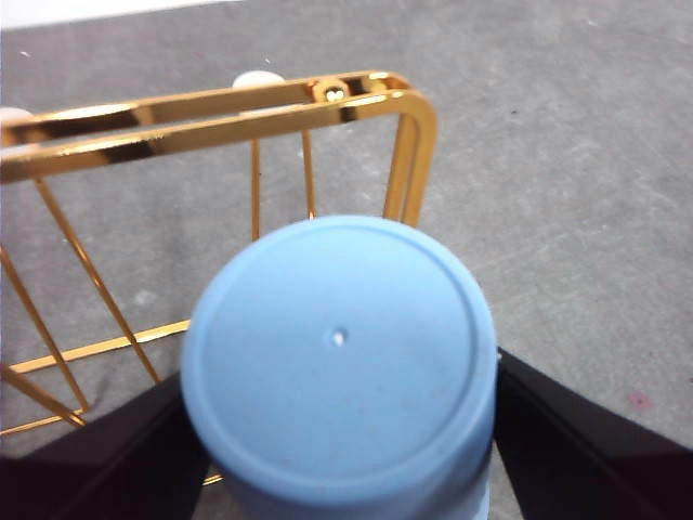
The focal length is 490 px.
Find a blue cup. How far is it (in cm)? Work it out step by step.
Location: (338, 371)
Edge pixels: (182, 367), (495, 367)
Size in pixels = 495 - 182 = 313 px
Actual size ≈ 5.5 cm
Depth = focal length * actual size / size in pixels = 490 * 5.5 / 313 = 8.6 cm
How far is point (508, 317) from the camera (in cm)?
29.5
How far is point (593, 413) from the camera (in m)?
0.092
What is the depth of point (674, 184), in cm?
38.3
